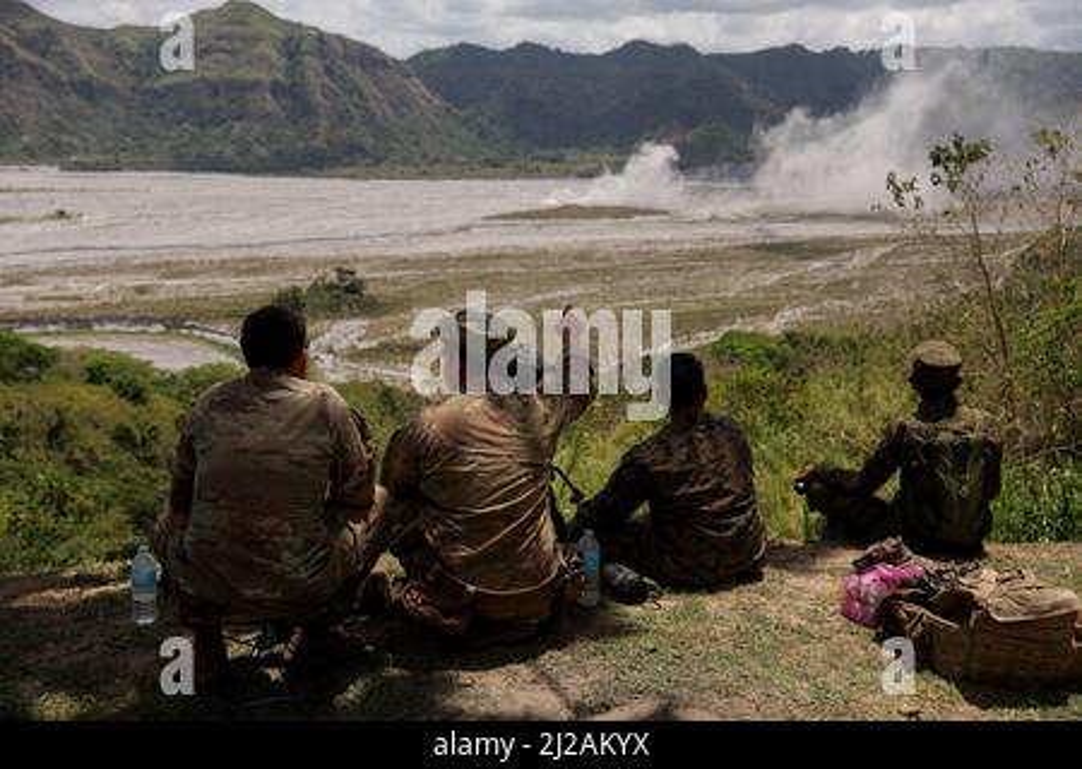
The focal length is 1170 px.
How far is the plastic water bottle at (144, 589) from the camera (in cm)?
477.3
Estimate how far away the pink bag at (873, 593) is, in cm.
484.8
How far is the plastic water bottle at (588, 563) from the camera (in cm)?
498.8
